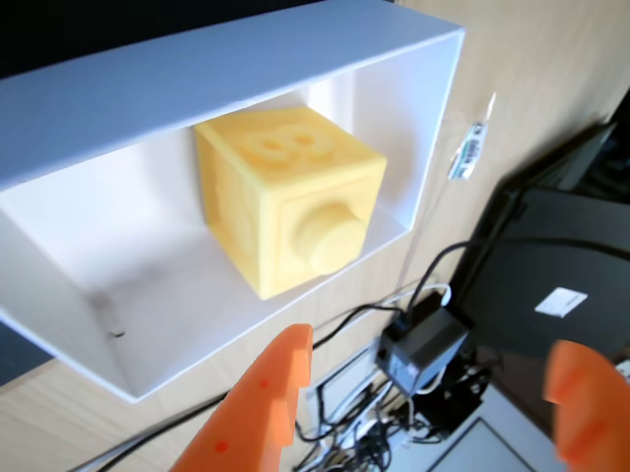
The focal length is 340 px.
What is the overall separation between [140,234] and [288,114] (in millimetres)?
98

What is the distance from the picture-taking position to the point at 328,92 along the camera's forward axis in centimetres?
18.9

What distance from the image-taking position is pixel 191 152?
16.9 cm

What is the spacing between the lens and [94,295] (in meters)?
0.179

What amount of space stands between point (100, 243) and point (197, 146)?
0.068 metres

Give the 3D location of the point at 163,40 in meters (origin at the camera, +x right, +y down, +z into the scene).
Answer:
(-0.058, -0.078, 0.133)

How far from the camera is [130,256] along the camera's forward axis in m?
0.181

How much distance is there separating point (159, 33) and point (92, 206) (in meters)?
0.080

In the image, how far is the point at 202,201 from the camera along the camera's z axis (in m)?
0.188

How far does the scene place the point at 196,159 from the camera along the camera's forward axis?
0.173 meters

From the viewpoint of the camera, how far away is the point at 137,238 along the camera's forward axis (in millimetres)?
178

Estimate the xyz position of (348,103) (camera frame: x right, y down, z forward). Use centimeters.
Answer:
(2.1, -8.1, 20.2)

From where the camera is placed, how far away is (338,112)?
0.661ft
